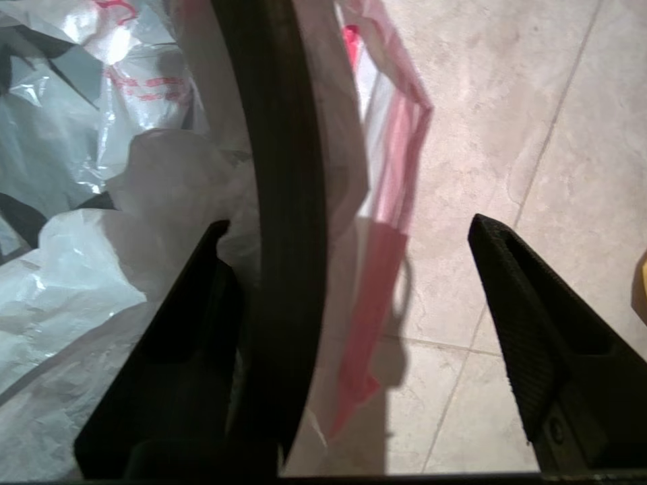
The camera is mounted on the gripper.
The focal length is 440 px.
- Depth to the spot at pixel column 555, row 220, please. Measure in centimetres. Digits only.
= 41.7
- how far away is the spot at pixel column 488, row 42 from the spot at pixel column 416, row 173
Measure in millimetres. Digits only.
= 122
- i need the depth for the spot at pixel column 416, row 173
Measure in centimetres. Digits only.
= 38.3
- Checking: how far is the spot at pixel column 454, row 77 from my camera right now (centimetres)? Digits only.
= 36.2
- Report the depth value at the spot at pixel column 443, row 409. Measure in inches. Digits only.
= 18.2
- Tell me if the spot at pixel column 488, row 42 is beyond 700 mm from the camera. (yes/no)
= No.
